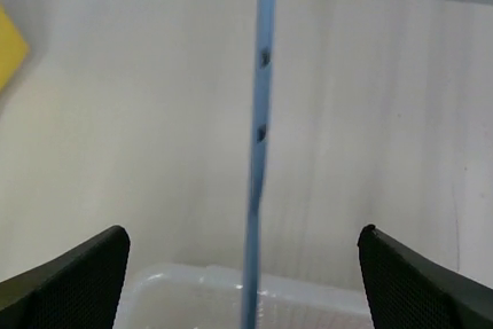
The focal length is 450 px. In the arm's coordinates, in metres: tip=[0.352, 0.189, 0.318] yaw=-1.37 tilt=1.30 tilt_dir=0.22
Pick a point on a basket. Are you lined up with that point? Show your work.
Basket: pixel (187, 305)
Spot straight below the gripper: (270, 311)
Error right in the image ~ -0.072 m
Error up in the image ~ 0.009 m
Image right, in the arm's axes = (cos(yaw), sin(yaw)) = (cos(-1.37), sin(-1.37)) = (0.199, -0.980)
Image up, in the arm's axes = (-sin(yaw), cos(yaw)) = (0.980, 0.199)
Move = error right * image right + error up * image up = -0.072 * (0.199, -0.980) + 0.009 * (0.980, 0.199) = (-0.006, 0.072) m
New position = tip + move = (0.352, 0.189) + (-0.006, 0.072) = (0.346, 0.261) m
Length of the move = sqrt((-0.006)**2 + 0.072**2) = 0.072 m
Lined up (within 0.02 m)? 0.072 >= 0.02, so no
